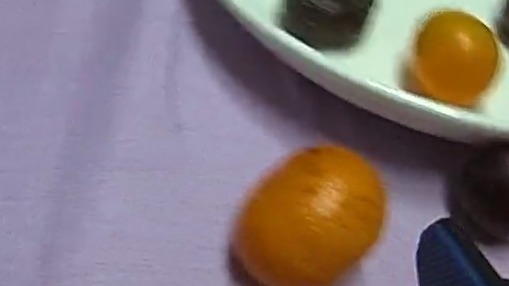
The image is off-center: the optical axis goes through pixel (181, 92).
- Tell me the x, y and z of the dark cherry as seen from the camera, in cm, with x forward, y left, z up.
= (15.5, -9.8, -4.5)
